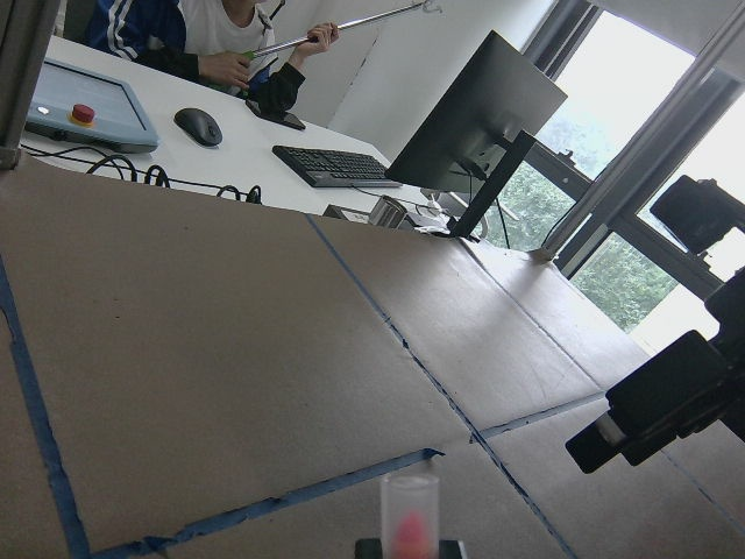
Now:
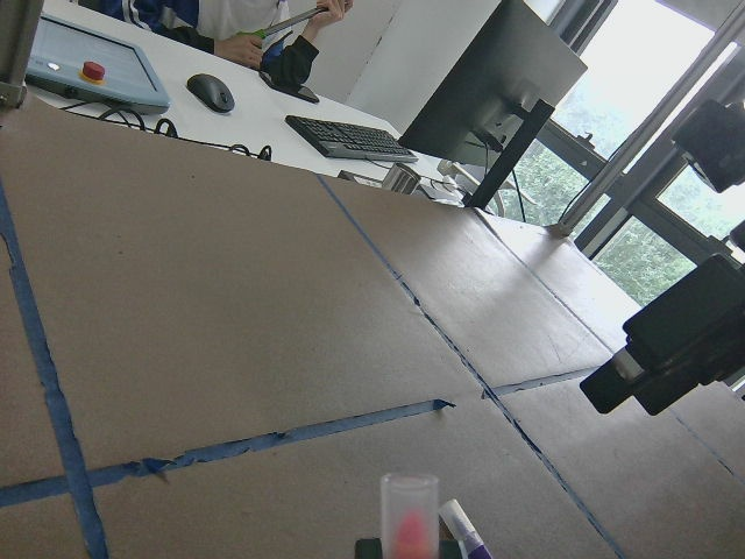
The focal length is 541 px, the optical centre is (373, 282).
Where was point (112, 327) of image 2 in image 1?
[111, 399]
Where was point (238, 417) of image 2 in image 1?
[235, 484]
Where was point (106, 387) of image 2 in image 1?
[107, 463]
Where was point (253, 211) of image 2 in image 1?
[244, 260]
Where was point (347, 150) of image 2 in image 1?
[333, 179]
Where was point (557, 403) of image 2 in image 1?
[542, 441]
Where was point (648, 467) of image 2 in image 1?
[631, 502]
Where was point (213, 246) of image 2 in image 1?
[206, 302]
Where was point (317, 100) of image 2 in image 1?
[303, 127]
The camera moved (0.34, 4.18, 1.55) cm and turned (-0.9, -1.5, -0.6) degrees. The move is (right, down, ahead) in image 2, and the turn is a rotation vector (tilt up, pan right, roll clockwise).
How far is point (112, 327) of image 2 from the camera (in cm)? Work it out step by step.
Same point in image 1: (111, 399)
Lens distortion: small
Corrected for the turn = (111, 399) rotated by (0.9, 1.5, 0.6) degrees = (128, 386)
Shift in y = 386 - 327 = 59 px
Pixels from centre = 386 - 282 = 104 px
Depth = (focal length · move down - pixels from centre · move ahead) / shift = (541 · 4.18 - 104 · 1.55) / 59 = (2261.38 - 161.2) / 59 = 2100.18 / 59 = 35.6 cm
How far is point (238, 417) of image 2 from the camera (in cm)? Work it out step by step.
Same point in image 1: (235, 484)
Lens distortion: small
Corrected for the turn = (235, 484) rotated by (0.9, 1.5, 0.6) degrees = (249, 472)
Shift in y = 472 - 417 = 55 px
Pixels from centre = 472 - 282 = 190 px
Depth = (focal length · move down - pixels from centre · move ahead) / shift = (541 · 4.18 - 190 · 1.55) / 55 = (2261.38 - 294.5) / 55 = 1966.88 / 55 = 35.8 cm
